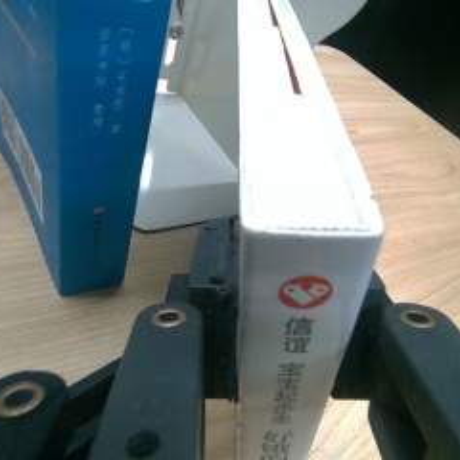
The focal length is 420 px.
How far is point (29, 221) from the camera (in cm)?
19.7
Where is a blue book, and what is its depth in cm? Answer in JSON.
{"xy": [62, 58], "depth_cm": 10.5}
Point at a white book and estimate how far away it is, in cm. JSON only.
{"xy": [309, 232], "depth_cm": 5.5}
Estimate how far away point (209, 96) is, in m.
0.285
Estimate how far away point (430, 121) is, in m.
0.437
